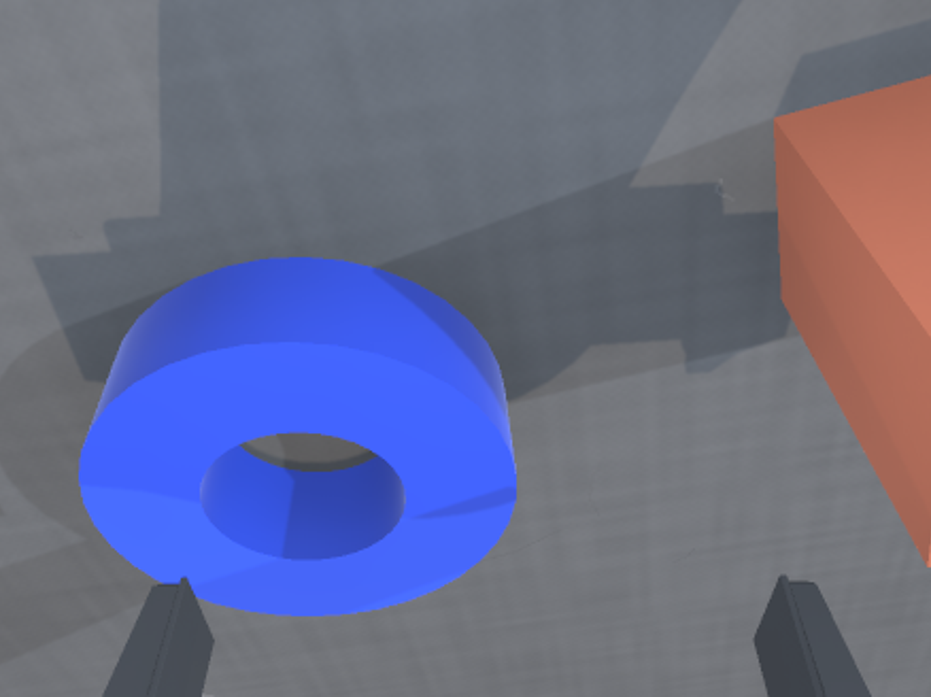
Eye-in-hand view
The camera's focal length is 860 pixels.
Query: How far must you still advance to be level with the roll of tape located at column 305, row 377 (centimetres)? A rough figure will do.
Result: ~2 cm
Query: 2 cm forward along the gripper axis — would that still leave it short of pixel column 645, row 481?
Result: yes
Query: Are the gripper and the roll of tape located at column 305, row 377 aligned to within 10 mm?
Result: no
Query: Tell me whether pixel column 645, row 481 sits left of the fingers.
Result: no
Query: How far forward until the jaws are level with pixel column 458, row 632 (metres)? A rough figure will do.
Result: ~0.04 m
